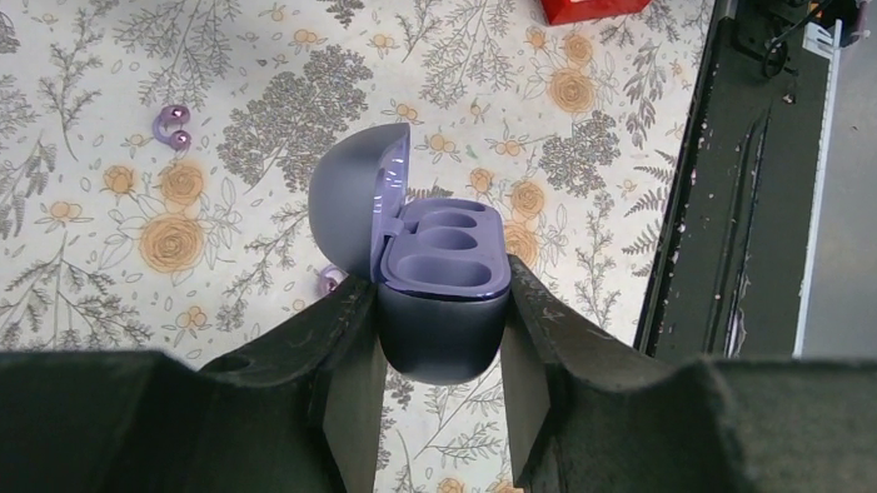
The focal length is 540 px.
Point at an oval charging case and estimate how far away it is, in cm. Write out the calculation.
Position in the image: (420, 245)
Opposite edges: (351, 136), (489, 363)
Apparent size = √((489 - 351)² + (363 - 136)²) = 266 px
True size ≈ 5.7 cm
Depth = focal length × true size / apparent size = 540 × 5.7 / 266 = 11.6 cm
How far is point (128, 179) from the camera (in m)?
0.36
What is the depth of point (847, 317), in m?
0.46
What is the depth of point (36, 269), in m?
0.33
